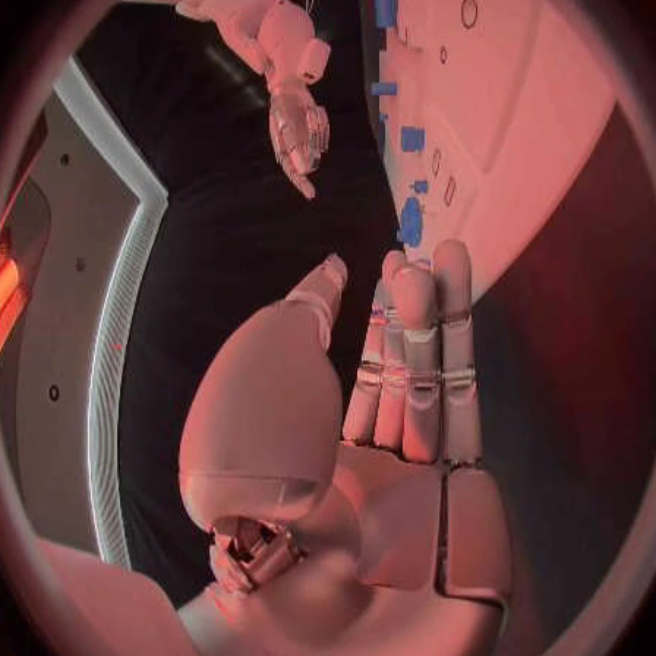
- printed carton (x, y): Not found.
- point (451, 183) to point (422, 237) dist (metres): 0.10
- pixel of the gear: (412, 221)
